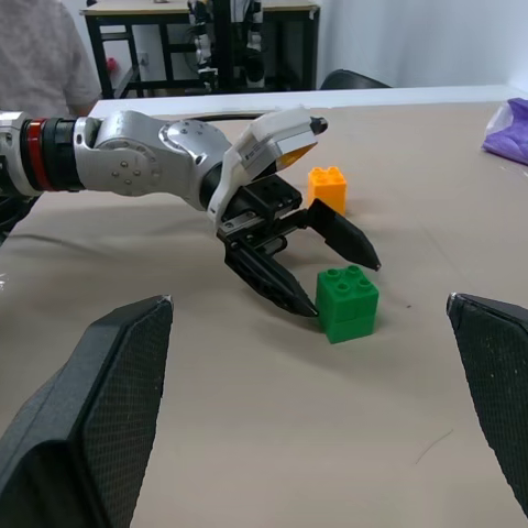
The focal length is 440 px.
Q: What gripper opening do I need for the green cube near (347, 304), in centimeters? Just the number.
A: 4.2
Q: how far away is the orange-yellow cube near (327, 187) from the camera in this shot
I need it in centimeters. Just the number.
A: 39.7
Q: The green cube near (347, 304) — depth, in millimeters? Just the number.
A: 271
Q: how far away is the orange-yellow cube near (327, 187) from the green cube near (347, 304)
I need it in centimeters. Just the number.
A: 15.6
